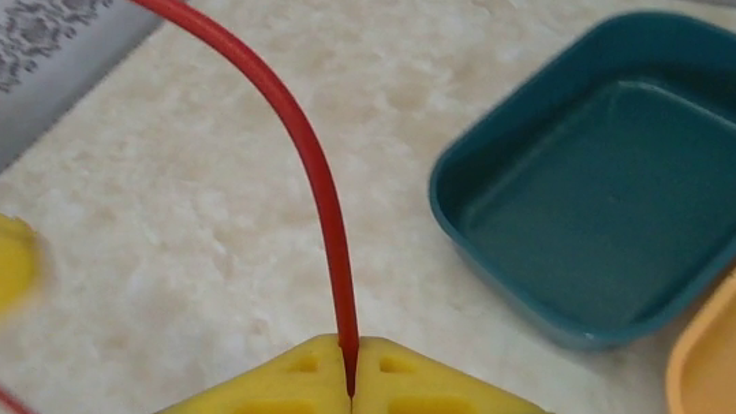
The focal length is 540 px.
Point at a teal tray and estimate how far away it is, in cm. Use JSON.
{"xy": [608, 191], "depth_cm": 38.7}
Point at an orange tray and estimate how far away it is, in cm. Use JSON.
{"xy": [723, 370], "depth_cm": 30.3}
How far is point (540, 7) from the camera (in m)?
0.519
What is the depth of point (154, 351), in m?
0.402
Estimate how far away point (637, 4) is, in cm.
49.1
